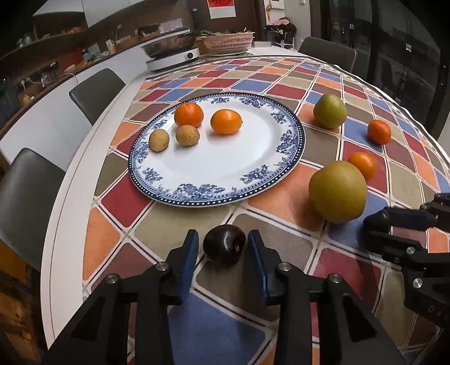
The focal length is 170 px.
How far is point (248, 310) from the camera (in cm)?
9.6
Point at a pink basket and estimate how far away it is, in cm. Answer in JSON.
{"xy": [228, 43], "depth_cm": 50.9}
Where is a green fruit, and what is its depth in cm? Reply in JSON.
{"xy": [330, 111], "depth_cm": 16.8}
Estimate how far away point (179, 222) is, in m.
0.14
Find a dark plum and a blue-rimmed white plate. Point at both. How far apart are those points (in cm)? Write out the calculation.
Dark plum: at (224, 243), depth: about 10.5 cm
Blue-rimmed white plate: at (247, 180), depth: about 14.8 cm
Gap in the image plane: about 4.7 cm
Depth gap = 14.8 - 10.5 = 4.3 cm
Distance = sqrt(gap in the image plane^2 + depth gap^2) = sqrt(4.7^2 + 4.3^2) = 6.4 cm
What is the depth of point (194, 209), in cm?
15.0
